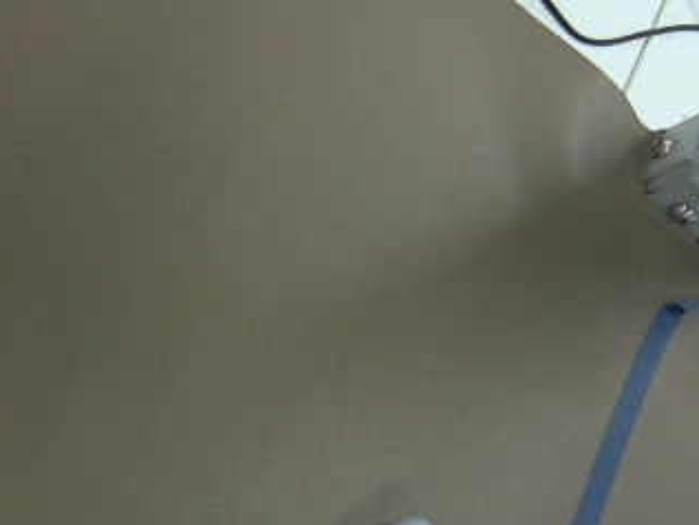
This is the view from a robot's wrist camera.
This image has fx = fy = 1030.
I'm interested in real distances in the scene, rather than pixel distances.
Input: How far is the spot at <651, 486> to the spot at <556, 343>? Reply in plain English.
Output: Close to 5.8 cm.
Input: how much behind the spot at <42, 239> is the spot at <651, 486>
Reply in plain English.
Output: About 8.5 cm further away.
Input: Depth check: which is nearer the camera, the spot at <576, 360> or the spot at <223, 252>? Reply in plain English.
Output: The spot at <223, 252>.
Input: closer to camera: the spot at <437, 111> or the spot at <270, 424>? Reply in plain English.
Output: The spot at <270, 424>, by the look of it.
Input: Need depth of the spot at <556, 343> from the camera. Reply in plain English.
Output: 34.1 cm from the camera.
